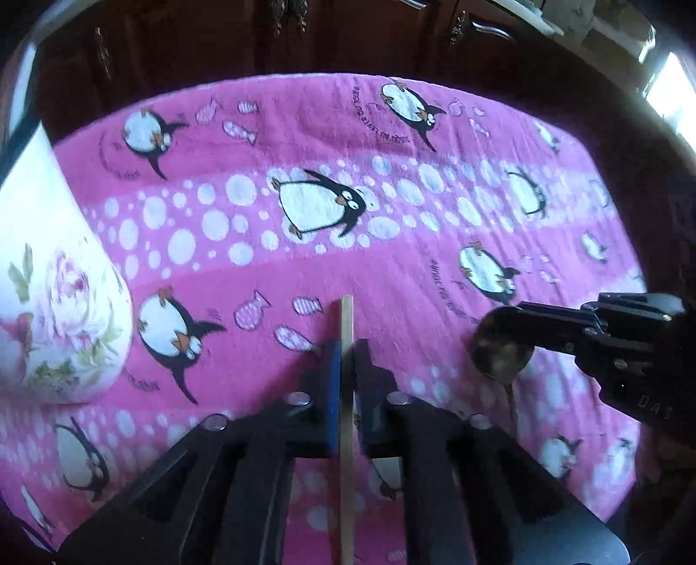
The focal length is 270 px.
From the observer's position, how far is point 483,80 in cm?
56.0

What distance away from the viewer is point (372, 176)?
0.17 meters

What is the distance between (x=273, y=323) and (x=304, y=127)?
12.8cm

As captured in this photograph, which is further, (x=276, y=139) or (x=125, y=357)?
(x=276, y=139)

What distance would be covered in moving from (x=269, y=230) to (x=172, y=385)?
0.10 metres

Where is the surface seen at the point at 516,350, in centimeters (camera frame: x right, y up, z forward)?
(9.3, -3.5, 11.9)

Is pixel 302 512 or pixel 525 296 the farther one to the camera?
pixel 525 296

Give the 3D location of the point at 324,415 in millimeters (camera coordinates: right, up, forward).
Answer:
(-6, -39, 74)

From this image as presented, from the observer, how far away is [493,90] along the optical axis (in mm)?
597

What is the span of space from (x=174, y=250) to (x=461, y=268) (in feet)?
0.57

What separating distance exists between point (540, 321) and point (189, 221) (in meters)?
0.20

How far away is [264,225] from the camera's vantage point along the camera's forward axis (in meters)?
0.15

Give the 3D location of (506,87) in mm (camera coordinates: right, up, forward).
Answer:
(537, 653, 580)

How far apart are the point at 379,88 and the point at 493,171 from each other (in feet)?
0.38

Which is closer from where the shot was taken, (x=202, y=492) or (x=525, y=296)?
(x=202, y=492)

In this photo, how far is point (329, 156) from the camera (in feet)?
0.55

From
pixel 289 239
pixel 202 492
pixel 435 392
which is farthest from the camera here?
pixel 289 239

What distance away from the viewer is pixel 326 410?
0.248 feet

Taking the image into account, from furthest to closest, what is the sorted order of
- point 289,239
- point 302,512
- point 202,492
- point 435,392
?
point 289,239 > point 435,392 > point 302,512 > point 202,492

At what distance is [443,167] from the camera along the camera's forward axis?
18.2 centimetres

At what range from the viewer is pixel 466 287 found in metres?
0.15

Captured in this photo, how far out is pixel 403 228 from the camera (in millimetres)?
161

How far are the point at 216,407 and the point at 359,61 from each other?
0.71 meters
